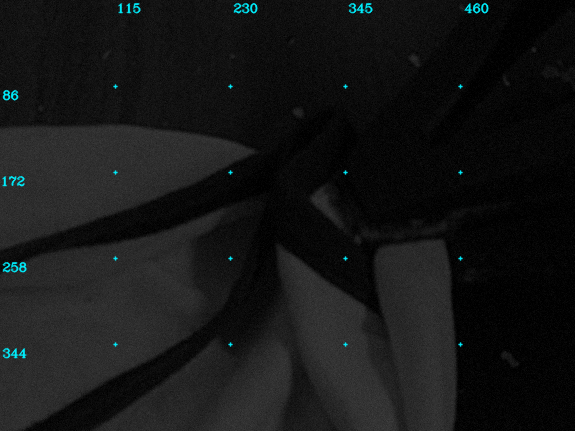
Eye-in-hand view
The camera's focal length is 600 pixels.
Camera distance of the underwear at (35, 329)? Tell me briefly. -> I'd say 9.2 cm.
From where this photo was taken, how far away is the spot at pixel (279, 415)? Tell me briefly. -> 9.4 cm or so.
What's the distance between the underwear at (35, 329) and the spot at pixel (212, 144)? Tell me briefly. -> About 4.6 cm apart.
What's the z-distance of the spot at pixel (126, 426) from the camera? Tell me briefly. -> Close to 8.9 cm.
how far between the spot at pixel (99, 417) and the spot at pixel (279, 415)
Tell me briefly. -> 2.8 cm or so.
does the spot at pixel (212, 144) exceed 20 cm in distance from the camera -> No
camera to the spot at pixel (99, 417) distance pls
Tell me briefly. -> Depth: 8.8 cm.
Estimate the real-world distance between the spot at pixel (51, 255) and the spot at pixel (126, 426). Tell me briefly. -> It's about 2.9 cm.
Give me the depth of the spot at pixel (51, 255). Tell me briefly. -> The spot at pixel (51, 255) sits about 9.2 cm away.
